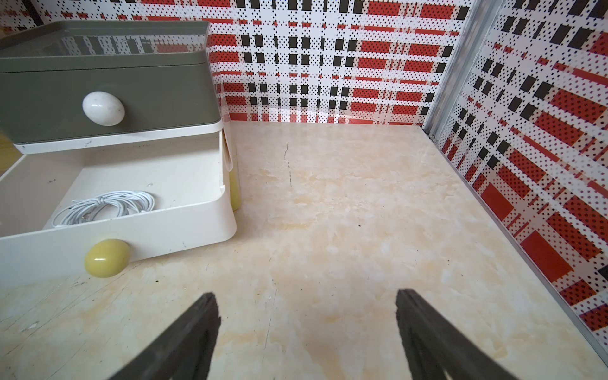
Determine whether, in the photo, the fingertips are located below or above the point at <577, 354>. In the photo, the fingertips are above the point at <577, 354>.
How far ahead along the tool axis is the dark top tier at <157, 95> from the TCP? Moving straight along its axis, the tool tip reaches the level of the dark top tier at <157, 95> after 0.171m.
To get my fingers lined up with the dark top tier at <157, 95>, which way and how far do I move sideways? Taken left-right from the claw, the dark top tier at <157, 95> is located 0.155m left.
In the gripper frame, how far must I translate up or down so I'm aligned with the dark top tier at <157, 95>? In the wrist camera image, the vertical offset of the dark top tier at <157, 95> from the gripper's pointing line is 0.069m up.
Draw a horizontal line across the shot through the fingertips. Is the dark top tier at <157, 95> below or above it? In the shot, the dark top tier at <157, 95> is above the fingertips.
